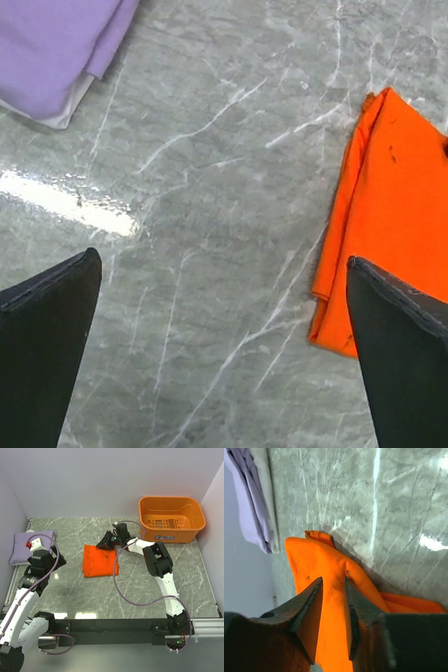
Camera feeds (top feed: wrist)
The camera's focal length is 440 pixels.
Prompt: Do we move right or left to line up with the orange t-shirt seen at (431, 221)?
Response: right

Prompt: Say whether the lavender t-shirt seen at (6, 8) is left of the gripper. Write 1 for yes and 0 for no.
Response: 1

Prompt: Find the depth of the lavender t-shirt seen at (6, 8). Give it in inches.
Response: approximately 10.1 in

